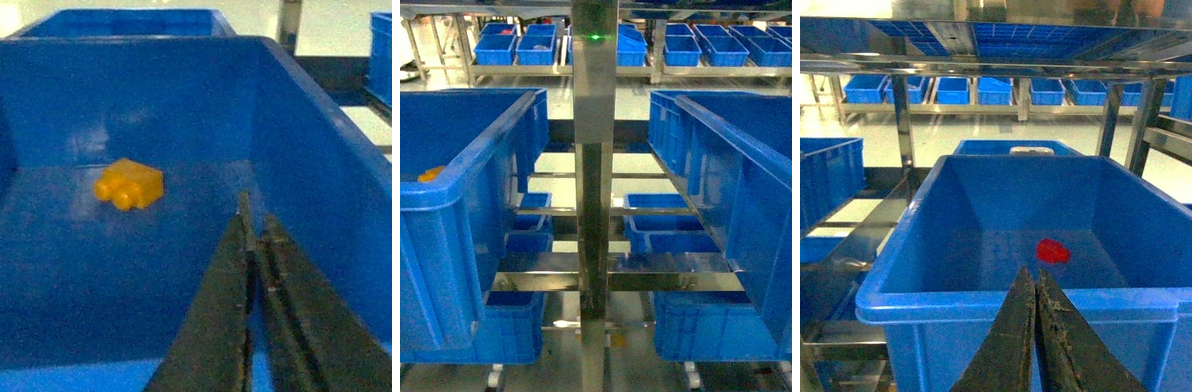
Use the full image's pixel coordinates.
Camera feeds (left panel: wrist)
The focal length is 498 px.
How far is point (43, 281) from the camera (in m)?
0.457
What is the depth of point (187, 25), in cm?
102.5
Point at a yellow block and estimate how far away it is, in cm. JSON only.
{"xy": [129, 183], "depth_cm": 55.8}
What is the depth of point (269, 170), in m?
0.556
